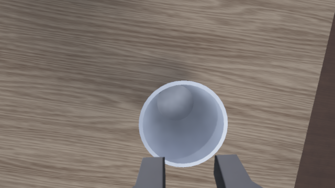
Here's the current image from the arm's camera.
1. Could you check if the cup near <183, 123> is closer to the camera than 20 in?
Yes.
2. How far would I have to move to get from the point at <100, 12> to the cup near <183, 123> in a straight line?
Looks like 6.2 in.
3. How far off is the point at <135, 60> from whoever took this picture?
Maybe 11.5 in.
